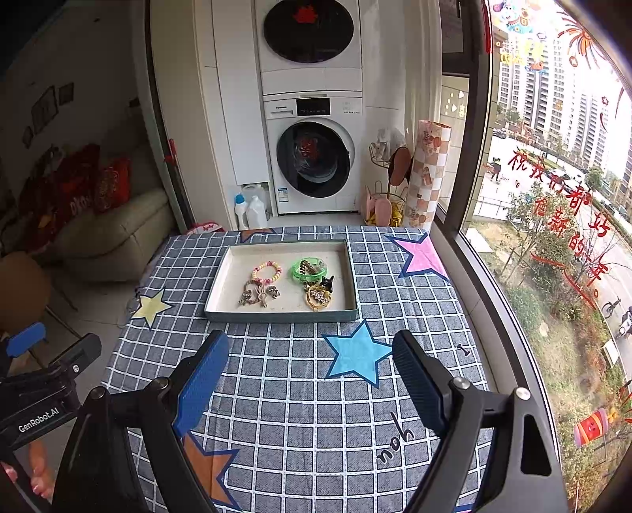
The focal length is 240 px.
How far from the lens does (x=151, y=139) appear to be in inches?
40.42

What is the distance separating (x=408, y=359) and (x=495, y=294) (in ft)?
3.81

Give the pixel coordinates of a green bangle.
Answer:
(309, 270)

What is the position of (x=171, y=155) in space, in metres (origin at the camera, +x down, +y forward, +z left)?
(-0.611, 1.048, 0.738)

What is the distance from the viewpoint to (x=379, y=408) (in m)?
0.32

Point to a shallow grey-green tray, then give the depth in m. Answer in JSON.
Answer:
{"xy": [281, 316], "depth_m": 0.434}

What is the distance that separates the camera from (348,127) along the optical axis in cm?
130.2

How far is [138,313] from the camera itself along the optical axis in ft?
1.56

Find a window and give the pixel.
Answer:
(553, 197)

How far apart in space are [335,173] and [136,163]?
1.39 m

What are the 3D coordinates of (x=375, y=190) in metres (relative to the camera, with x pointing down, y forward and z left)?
(-0.560, 1.626, -0.468)

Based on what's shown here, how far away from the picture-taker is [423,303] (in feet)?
1.51

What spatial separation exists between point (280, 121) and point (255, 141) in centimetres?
21.4

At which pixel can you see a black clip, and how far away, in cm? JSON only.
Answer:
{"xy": [328, 284], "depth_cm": 49.5}

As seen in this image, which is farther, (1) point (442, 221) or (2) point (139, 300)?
(1) point (442, 221)

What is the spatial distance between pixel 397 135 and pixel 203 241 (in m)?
1.23

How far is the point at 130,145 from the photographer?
48.93 inches

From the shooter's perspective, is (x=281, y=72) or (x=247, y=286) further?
(x=281, y=72)

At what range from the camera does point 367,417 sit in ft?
1.03

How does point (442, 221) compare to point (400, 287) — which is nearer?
point (400, 287)

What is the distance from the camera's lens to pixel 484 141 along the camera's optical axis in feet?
2.78
